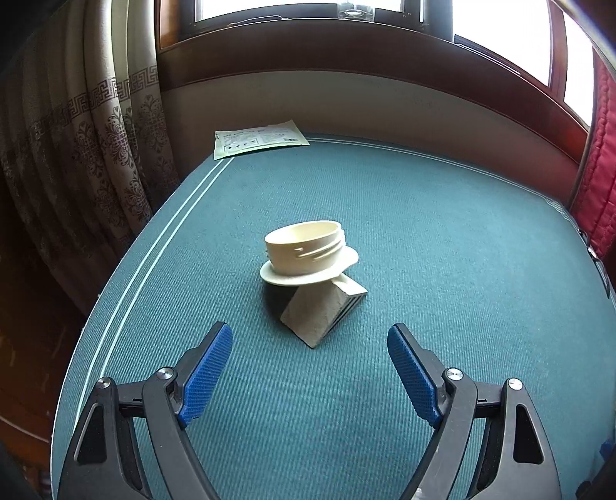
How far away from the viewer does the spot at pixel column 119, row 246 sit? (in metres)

0.514 metres

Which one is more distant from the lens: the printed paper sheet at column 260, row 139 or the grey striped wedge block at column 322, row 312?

the printed paper sheet

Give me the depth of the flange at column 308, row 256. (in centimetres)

13.1 centimetres

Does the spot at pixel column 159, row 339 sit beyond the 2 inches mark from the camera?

yes

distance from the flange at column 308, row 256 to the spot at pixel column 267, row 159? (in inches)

8.9 inches

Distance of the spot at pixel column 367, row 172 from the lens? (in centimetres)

28.1 centimetres

